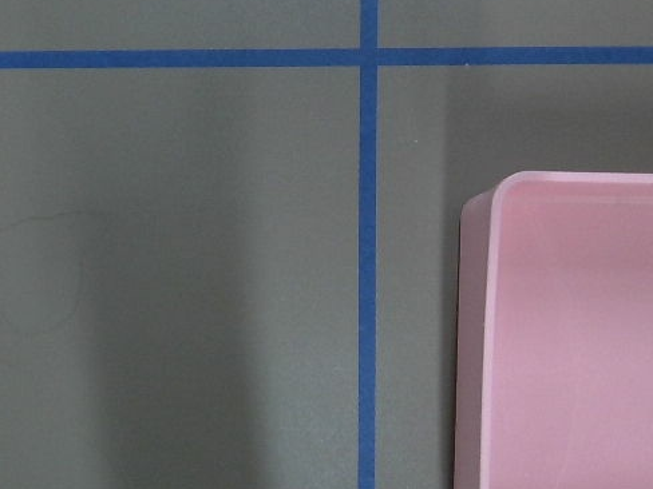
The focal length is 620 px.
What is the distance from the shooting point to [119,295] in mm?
365

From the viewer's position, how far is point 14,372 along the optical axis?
1.207ft

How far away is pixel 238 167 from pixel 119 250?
0.086 meters

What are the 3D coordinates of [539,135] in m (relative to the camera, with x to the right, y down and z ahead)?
(0.123, -0.063, 0.359)

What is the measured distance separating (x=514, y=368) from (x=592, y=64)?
181mm

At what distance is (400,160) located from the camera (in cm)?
36.0

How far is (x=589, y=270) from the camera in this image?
361mm

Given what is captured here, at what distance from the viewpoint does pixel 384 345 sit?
1.205 ft

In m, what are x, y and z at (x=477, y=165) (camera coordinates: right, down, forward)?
(0.087, -0.046, 0.360)

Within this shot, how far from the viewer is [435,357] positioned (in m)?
0.368

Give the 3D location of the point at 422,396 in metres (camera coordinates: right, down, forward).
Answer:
(0.056, 0.089, 0.369)

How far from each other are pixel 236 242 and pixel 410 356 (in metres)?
0.122

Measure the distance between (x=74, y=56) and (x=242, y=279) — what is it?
164mm

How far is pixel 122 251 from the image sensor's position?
1.191 ft

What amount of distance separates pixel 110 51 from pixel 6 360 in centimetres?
19.4

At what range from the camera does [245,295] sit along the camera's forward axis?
1.198 feet

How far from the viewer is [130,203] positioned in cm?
36.1

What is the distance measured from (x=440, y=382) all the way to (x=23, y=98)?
0.297 meters
